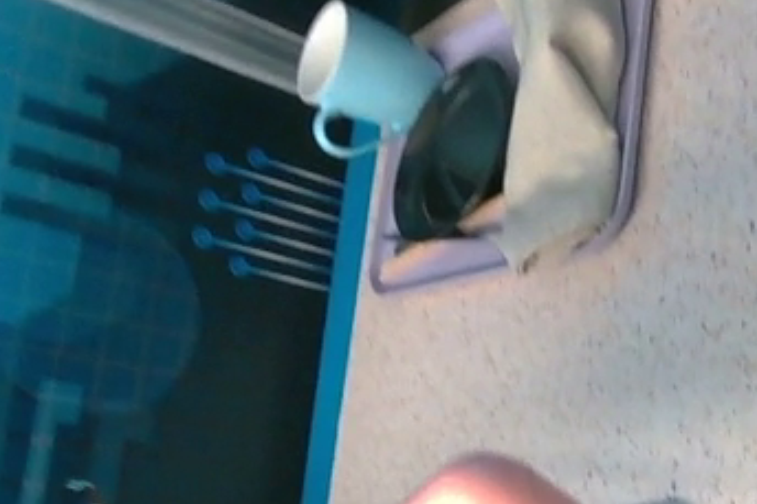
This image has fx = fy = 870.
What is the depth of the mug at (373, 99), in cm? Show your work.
Actual size ≈ 11.0 cm
Opposite edges: (302, 53), (413, 125)
Apparent size = √((413 − 302)² + (125 − 53)²) = 132 px
Depth = focal length × actual size / apparent size = 870 × 11.0 / 132 = 72.5 cm
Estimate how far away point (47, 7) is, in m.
0.740
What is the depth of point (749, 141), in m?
0.458
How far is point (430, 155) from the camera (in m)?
0.698
